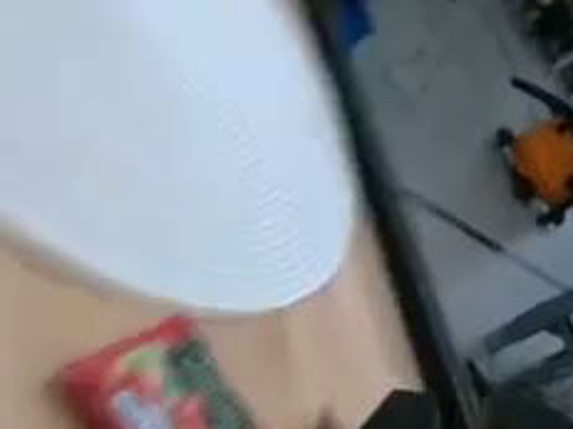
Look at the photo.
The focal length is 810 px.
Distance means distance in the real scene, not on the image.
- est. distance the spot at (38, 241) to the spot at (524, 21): 505.1 centimetres.
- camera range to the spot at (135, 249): 32.0 centimetres.
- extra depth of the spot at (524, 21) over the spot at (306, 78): 439.6 centimetres.
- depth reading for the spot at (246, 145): 42.9 centimetres.
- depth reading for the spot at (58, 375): 26.2 centimetres.
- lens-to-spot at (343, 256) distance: 44.7 centimetres.
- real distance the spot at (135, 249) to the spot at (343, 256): 15.6 centimetres.
